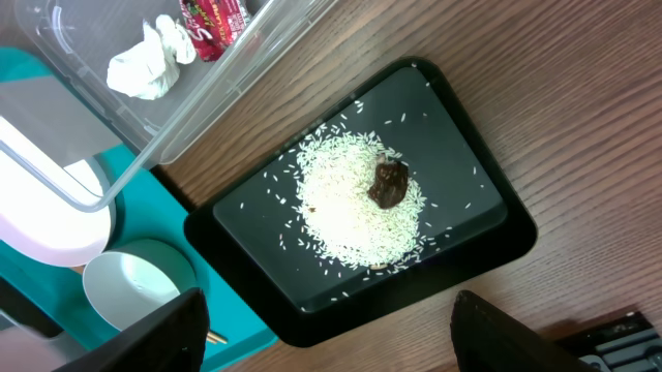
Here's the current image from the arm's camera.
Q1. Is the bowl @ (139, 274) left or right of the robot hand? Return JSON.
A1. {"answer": "left"}

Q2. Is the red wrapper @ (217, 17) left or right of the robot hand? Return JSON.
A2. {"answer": "left"}

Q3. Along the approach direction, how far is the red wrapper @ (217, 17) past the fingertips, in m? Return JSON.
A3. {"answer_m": 0.215}

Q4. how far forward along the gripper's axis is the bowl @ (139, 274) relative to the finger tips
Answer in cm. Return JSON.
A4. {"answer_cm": 24.9}

